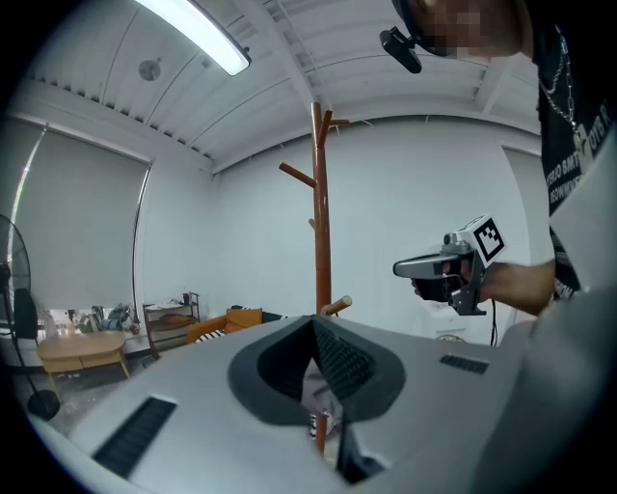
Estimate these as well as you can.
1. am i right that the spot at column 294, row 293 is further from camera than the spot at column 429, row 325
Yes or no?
yes
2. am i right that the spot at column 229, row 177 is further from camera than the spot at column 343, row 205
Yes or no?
yes
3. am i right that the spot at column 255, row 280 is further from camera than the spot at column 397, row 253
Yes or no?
yes
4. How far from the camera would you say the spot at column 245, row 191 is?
around 1.9 metres
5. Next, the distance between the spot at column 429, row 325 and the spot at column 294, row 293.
around 1.2 metres
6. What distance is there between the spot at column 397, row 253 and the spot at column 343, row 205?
around 0.7 metres
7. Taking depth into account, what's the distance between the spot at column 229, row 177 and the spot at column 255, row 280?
around 1.7 metres
